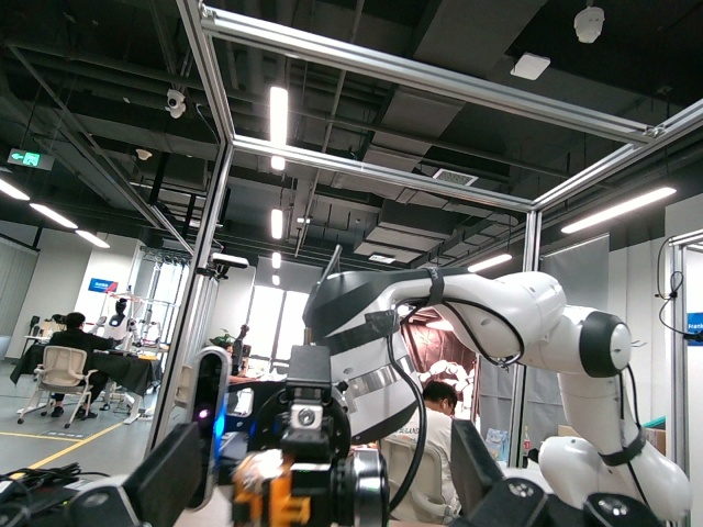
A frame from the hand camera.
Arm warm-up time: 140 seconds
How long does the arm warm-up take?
The arm warm-up takes 140 seconds.
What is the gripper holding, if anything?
It isn't clear from this view whether the gripper is holding anything.
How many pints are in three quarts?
There are six pints in three quarts.
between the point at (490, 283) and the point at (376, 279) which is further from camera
The point at (490, 283)
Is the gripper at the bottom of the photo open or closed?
Can't tell for sure
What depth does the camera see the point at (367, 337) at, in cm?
44.3 centimetres
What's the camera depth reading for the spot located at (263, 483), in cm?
20.6 centimetres
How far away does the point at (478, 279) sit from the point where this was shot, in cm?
57.2 centimetres
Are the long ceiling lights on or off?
They are on
